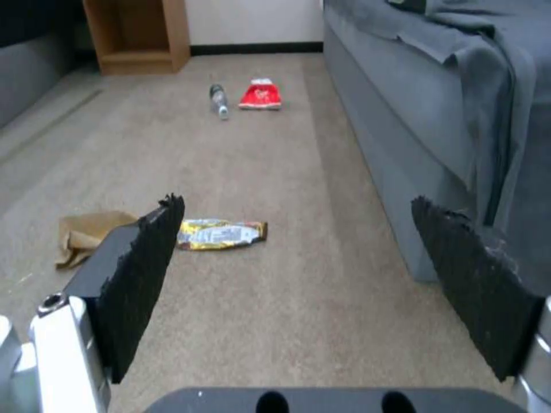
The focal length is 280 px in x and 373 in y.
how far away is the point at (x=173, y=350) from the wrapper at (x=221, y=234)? 20.0 cm
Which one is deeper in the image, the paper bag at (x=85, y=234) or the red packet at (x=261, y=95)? the red packet
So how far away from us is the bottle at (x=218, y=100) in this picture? 101.6 cm
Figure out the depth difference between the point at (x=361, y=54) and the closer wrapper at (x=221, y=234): 15.5 cm
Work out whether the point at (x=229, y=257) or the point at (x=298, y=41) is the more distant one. the point at (x=298, y=41)
